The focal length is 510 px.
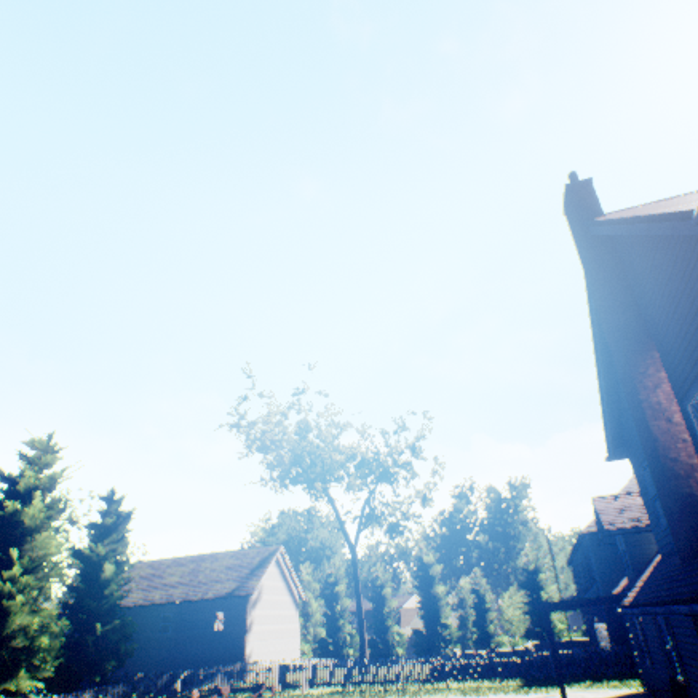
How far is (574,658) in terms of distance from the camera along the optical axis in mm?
26874

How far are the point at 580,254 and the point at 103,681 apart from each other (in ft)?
111

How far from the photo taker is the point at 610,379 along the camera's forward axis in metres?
13.8

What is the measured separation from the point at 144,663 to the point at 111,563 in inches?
611

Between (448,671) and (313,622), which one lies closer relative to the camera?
(448,671)

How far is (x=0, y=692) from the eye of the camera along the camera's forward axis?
78.6 ft

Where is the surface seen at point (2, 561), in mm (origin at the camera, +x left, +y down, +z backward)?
(17338, 10677, -25817)

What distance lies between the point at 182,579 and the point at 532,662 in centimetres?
3151

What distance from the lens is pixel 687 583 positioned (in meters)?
7.43

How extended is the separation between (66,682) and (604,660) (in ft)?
95.6

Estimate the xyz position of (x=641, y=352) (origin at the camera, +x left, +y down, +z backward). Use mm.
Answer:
(-5897, 75, -10156)

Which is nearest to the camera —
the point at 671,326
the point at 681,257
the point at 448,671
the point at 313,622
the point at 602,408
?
the point at 681,257

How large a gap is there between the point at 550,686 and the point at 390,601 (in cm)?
3607

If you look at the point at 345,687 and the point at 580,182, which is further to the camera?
the point at 345,687

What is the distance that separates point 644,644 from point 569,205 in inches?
618

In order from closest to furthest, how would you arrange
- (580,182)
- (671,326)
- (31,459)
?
1. (671,326)
2. (580,182)
3. (31,459)

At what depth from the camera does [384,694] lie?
23546 mm

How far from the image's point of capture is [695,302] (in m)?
7.77

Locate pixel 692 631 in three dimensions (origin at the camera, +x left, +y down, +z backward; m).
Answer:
(-7.96, 6.56, -11.51)

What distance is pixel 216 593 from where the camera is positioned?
42.4 meters

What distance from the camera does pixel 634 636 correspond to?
1924 centimetres

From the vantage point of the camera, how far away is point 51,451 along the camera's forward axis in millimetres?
29049

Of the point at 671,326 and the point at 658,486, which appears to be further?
the point at 658,486
